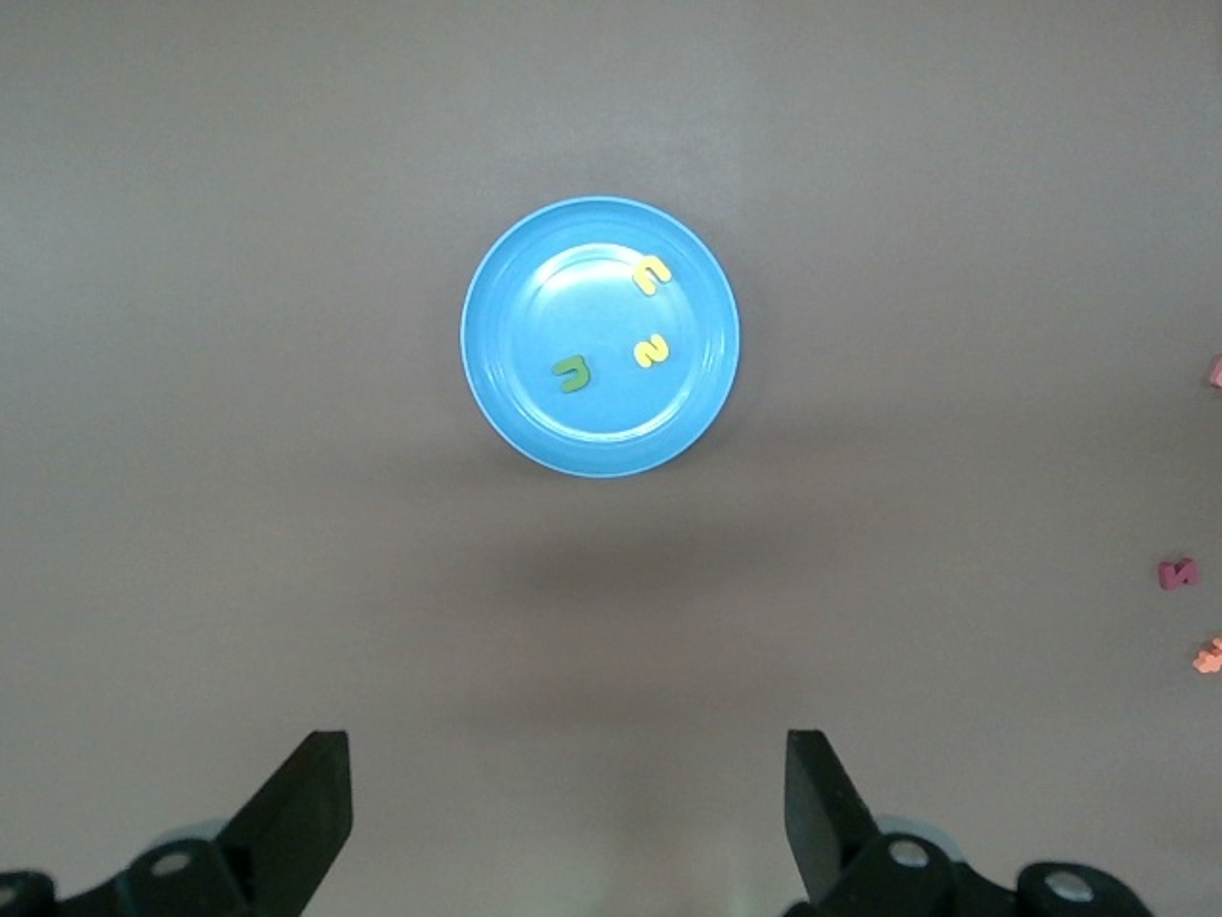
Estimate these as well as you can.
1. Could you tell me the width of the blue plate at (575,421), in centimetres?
19.8cm
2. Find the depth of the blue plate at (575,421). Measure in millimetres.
552mm
